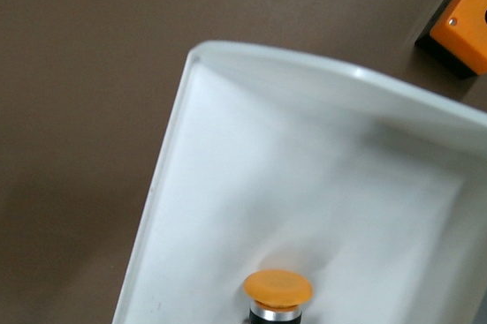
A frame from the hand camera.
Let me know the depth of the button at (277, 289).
17.9 cm
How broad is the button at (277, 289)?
3.7 cm
